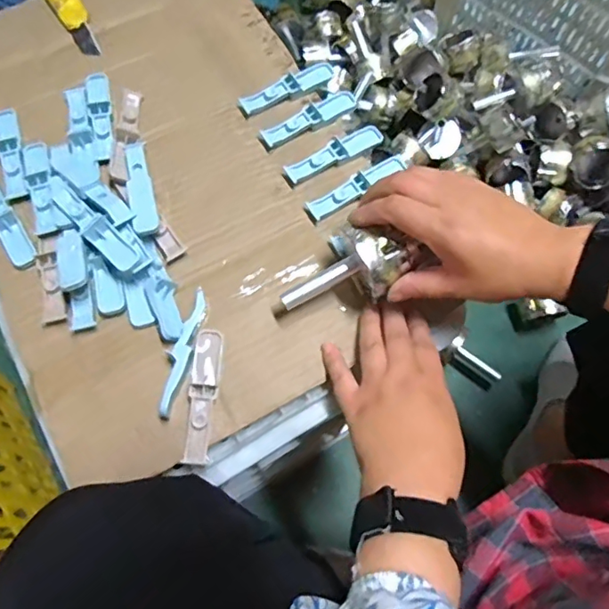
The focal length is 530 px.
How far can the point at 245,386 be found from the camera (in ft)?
1.321

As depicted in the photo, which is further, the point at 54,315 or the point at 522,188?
the point at 522,188

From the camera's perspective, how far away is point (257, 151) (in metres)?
0.488

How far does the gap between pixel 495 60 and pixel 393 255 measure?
0.558 m

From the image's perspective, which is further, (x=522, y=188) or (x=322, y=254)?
(x=522, y=188)

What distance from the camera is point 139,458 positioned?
0.378 metres

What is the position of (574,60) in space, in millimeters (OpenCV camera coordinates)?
(408, -369, 793)

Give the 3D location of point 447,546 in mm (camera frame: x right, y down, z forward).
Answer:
(79, 134, 292)

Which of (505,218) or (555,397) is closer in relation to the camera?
(505,218)

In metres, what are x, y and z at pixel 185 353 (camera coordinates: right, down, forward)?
(-0.089, 0.037, 0.393)

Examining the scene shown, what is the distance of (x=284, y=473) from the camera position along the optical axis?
66.0 centimetres

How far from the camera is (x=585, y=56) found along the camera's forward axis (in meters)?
0.778

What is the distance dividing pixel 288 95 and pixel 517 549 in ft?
1.446

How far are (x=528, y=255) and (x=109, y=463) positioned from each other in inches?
12.62

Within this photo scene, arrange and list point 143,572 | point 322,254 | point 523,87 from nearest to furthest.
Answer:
point 143,572 → point 322,254 → point 523,87

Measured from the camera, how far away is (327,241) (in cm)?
45.2

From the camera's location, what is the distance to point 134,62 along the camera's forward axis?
0.521 m

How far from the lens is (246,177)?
0.480 m

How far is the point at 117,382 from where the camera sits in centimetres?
40.3

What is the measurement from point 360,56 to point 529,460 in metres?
0.651

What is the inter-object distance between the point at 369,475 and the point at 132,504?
145 mm

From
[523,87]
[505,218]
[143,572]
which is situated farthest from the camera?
[523,87]

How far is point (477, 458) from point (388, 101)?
0.534m
